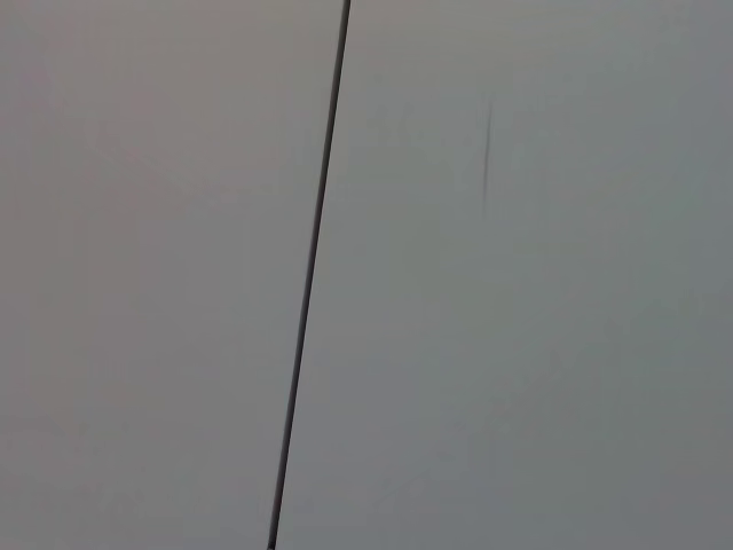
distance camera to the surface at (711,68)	15.2 inches
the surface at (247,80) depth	16.1 inches
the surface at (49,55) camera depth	16.5 inches
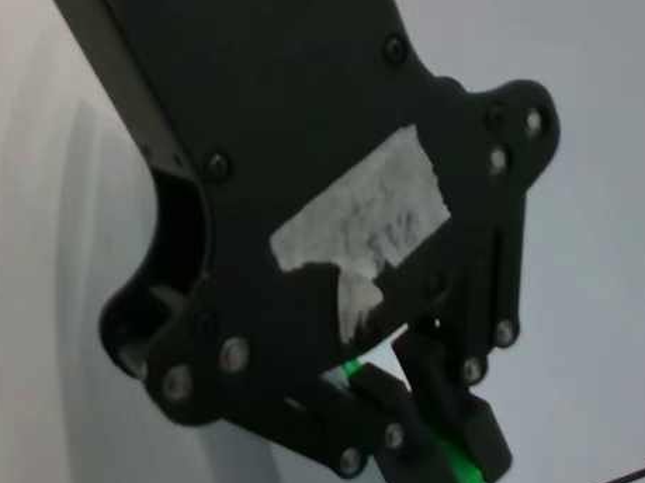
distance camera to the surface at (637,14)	17.0 inches
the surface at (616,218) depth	17.1 inches
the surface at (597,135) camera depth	17.3 inches
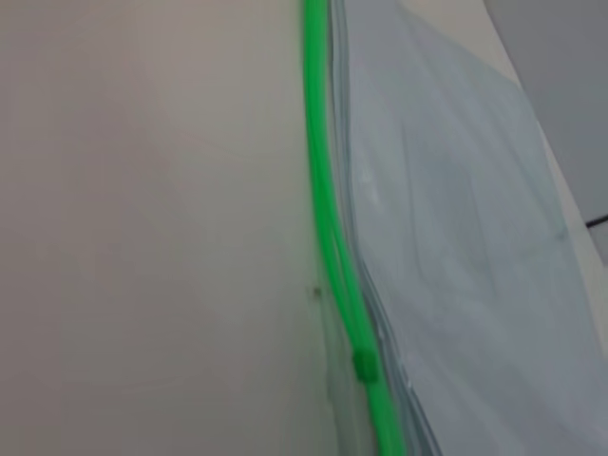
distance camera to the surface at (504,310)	11.8 inches
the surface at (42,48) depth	7.1 inches
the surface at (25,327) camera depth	5.8 inches
